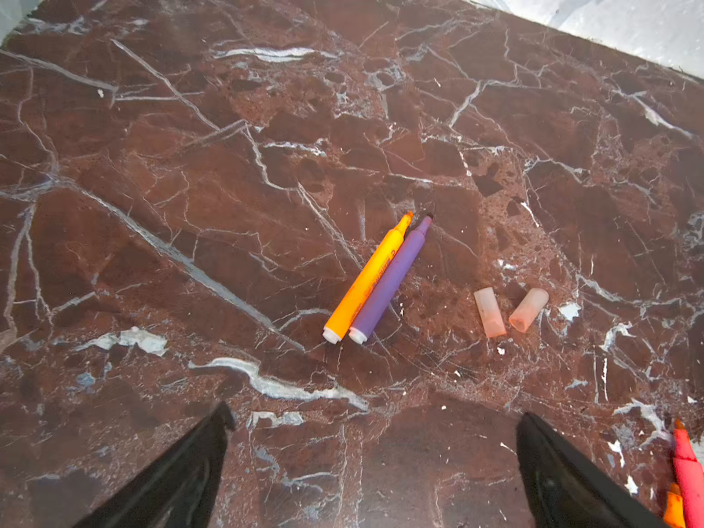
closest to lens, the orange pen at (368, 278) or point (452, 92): The orange pen at (368, 278).
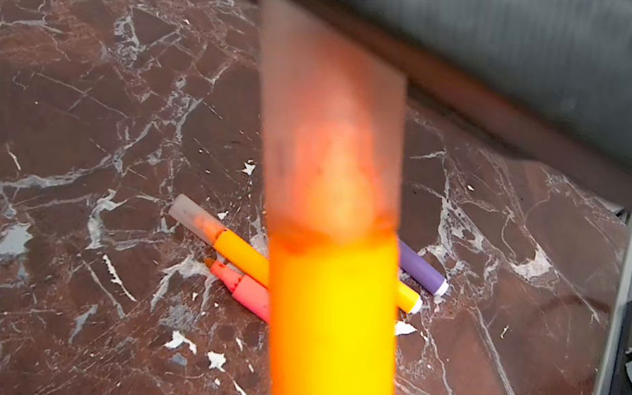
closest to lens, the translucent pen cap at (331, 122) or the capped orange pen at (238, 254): The translucent pen cap.
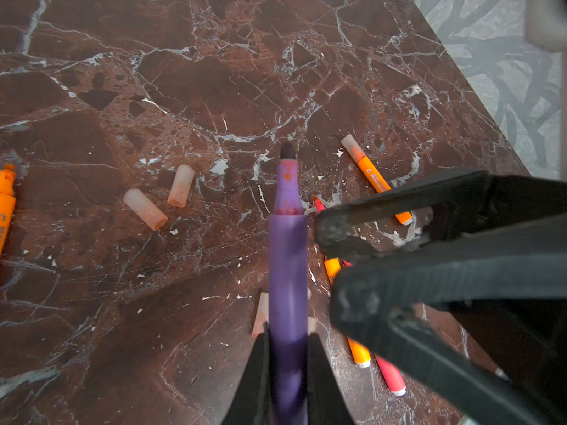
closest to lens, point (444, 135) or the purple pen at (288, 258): The purple pen at (288, 258).
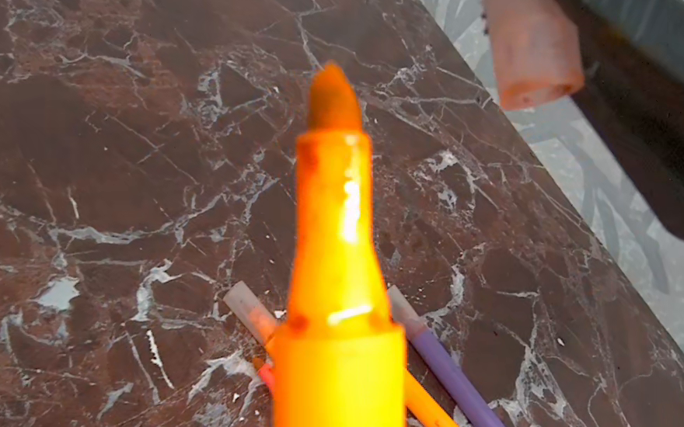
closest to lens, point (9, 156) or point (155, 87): Point (9, 156).
